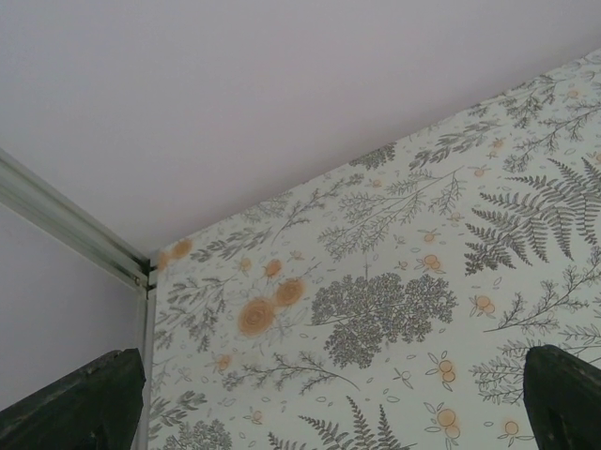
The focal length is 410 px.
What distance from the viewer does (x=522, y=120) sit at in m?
0.411

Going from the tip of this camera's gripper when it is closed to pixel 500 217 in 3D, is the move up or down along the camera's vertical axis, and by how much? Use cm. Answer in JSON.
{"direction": "up", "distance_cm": 4.1}

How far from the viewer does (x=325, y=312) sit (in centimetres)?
37.6

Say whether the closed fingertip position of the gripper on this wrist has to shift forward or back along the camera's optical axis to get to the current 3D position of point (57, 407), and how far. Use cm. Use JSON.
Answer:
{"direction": "back", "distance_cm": 2.6}

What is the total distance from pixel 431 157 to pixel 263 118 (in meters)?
0.187

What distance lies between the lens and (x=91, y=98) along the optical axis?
15.64 inches

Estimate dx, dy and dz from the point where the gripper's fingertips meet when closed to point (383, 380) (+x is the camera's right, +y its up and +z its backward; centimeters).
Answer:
(5.9, -8.9, -22.4)

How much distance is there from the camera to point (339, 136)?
474 mm

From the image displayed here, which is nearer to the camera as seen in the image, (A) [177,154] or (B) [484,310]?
(B) [484,310]

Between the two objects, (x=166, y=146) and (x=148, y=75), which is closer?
(x=148, y=75)

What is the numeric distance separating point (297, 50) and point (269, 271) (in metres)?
0.225

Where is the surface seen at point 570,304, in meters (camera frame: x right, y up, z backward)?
(0.203, -0.060, -0.292)

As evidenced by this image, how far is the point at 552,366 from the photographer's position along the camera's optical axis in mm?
80

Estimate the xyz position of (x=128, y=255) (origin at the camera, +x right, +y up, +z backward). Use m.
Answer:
(-0.220, -0.039, -0.533)

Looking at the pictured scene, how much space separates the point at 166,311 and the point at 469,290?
1.044 ft

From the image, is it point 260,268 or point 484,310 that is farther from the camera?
point 260,268

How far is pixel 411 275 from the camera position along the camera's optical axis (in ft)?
1.186

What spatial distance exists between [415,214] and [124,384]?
34.7 cm

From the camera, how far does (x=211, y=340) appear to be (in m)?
0.411

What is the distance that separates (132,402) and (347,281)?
30.4 centimetres

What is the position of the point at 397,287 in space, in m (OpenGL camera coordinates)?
(0.088, -0.056, -0.361)

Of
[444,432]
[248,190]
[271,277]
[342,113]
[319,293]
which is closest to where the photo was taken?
[444,432]

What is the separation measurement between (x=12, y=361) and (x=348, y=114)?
398mm

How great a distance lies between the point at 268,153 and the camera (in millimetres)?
474

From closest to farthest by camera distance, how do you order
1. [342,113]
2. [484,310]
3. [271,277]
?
[484,310]
[271,277]
[342,113]

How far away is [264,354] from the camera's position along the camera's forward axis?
14.85 inches

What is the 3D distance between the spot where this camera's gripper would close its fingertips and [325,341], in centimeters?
27.4
